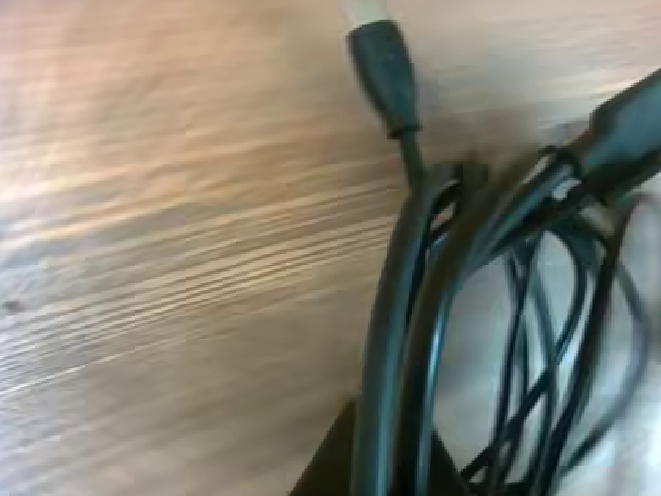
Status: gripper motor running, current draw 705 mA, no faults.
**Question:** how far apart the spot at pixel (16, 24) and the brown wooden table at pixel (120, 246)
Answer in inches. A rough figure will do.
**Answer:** 2

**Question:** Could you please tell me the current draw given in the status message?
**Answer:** It is 705 mA.

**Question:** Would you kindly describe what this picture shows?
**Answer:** The picture shows a bundle of black cables with connector ends on a surface with a wood-grain look.

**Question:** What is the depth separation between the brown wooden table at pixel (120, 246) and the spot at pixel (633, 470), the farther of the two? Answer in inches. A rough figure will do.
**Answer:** 3

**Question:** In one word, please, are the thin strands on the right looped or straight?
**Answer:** Looped

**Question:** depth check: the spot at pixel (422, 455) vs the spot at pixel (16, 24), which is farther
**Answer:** spot at pixel (16, 24)

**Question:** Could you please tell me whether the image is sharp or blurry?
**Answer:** The image is rather blurry.

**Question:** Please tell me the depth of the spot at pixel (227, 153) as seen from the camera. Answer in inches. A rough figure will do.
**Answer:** 5

